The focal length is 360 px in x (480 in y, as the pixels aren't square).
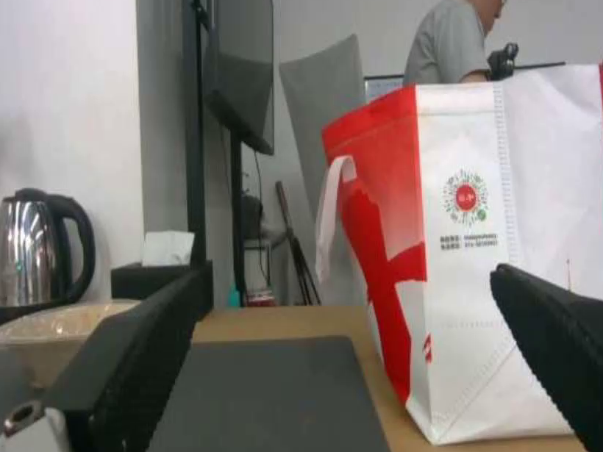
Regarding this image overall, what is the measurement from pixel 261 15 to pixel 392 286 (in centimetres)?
130.0

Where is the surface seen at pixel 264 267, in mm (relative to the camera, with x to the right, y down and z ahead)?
(-221, 193, 2182)

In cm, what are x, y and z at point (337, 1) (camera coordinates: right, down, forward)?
(29.9, -134.6, 282.0)

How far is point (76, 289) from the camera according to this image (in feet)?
2.873

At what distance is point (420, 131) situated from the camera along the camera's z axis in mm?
374

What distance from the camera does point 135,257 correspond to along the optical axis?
937mm

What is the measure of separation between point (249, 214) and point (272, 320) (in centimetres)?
127.8

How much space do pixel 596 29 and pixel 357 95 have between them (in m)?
2.307

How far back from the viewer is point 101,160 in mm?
925

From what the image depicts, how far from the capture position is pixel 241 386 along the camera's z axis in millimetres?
514

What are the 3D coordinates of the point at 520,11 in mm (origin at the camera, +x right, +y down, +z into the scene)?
(1705, -1253, 2651)

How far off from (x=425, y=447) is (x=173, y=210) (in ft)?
3.044

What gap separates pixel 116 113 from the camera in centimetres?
91.7

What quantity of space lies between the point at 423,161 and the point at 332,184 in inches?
4.47

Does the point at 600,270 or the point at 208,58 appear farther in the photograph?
the point at 208,58

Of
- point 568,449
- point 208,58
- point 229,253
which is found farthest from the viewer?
point 229,253

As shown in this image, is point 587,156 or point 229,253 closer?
point 587,156

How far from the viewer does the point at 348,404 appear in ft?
1.520

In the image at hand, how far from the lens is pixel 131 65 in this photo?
907 millimetres

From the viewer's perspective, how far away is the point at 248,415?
43.7 cm

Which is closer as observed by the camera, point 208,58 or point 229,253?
point 208,58

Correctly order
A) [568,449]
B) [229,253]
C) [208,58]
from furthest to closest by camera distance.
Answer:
1. [229,253]
2. [208,58]
3. [568,449]

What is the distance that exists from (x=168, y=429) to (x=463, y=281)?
0.355m
